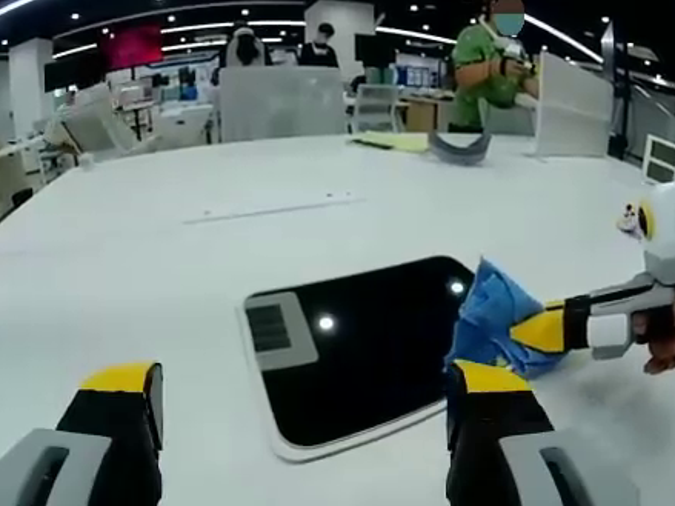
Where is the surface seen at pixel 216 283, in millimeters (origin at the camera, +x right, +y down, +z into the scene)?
(-119, 32, 306)

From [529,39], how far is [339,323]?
6772 mm

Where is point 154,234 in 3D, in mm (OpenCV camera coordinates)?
(-245, -21, 389)

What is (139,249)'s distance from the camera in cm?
35.3

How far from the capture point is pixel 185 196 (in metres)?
0.52

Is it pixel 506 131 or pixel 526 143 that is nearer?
pixel 526 143

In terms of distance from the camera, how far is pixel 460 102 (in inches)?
57.10

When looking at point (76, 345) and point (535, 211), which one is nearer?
point (76, 345)

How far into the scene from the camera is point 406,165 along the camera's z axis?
727mm

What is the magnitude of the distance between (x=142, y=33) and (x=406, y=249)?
3.02 meters

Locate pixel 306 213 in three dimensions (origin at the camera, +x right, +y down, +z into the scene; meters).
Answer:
(-0.044, -0.057, 0.464)

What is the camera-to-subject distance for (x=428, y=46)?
17.191 ft

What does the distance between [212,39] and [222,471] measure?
6296mm

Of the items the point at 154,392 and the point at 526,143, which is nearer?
the point at 154,392

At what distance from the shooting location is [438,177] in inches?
25.41

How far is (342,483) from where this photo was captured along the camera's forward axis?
148 mm

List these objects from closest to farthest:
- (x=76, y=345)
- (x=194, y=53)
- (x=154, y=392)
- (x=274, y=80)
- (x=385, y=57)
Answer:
1. (x=154, y=392)
2. (x=76, y=345)
3. (x=274, y=80)
4. (x=385, y=57)
5. (x=194, y=53)

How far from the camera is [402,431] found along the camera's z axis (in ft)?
0.59

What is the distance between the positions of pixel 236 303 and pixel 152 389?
20.0cm

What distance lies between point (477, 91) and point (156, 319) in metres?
1.57

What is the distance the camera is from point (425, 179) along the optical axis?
2.087 ft

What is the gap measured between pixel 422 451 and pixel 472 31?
1656mm

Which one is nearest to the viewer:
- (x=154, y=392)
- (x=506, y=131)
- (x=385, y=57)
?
(x=154, y=392)
